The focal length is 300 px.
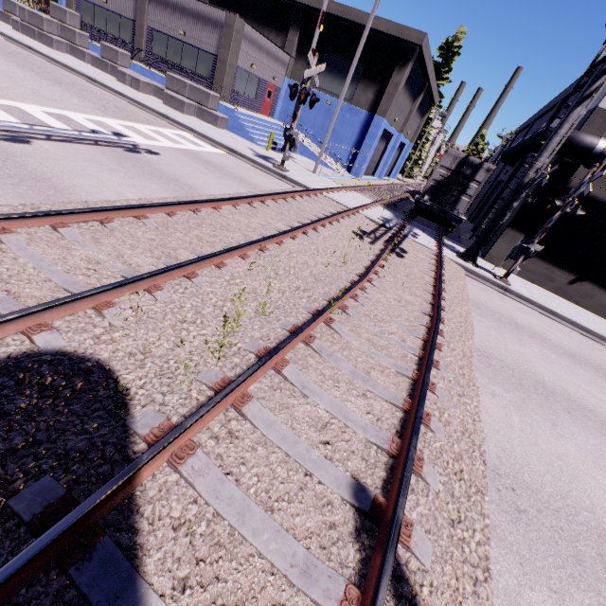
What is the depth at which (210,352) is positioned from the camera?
4.07m

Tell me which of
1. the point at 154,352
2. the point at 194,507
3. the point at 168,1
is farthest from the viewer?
the point at 168,1

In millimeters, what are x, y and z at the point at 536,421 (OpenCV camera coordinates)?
(4499, 2290, 5840)

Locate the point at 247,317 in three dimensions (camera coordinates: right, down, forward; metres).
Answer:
(-0.93, 0.25, 5.09)

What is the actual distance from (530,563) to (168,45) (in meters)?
32.4

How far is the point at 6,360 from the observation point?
292 centimetres

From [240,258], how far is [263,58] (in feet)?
84.1

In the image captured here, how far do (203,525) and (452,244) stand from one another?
698 inches

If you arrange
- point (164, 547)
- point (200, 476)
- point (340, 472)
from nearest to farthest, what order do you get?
point (164, 547)
point (200, 476)
point (340, 472)

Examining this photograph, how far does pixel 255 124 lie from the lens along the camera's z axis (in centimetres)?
2238

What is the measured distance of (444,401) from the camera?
507 centimetres

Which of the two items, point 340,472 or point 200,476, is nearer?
point 200,476

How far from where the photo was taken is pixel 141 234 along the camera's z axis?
5816 mm

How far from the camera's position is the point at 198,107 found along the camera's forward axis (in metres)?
20.6

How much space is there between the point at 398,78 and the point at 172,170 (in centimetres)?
2249

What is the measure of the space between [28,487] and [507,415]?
684 centimetres

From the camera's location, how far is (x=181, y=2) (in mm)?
21328

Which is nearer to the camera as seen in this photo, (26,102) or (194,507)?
(194,507)

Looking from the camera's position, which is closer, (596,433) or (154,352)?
(154,352)

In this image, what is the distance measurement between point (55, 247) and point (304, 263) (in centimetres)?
492

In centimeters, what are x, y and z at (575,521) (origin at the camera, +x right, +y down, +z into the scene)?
(374, 300, 416)

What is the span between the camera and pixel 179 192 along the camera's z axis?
888 cm

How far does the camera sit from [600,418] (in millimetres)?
6906
